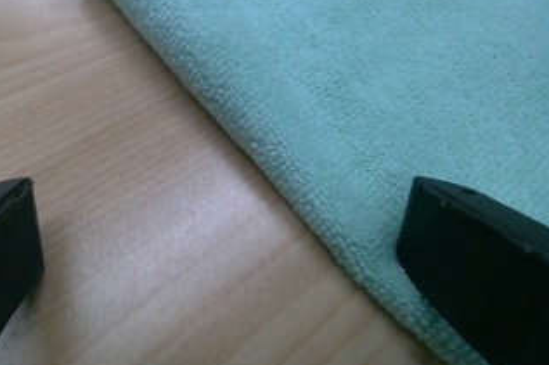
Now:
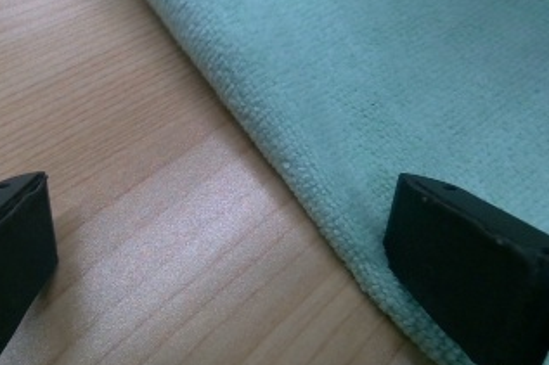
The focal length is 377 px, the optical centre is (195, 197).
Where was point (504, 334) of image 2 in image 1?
on the gripper
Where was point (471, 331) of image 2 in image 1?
on the gripper
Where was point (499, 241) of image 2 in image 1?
on the gripper
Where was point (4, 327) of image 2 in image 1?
on the gripper
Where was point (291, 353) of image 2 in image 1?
out of view
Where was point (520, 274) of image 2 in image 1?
on the gripper
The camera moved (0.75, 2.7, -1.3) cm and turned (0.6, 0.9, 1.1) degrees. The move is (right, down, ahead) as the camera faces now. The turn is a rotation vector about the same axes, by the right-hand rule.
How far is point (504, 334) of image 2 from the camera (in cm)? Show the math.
Same point in image 1: it moves with the camera, so can't triangulate
Depth by eye ≈ 6.3 cm
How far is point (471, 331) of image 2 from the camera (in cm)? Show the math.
Same point in image 1: it moves with the camera, so can't triangulate
Depth by eye ≈ 6.9 cm
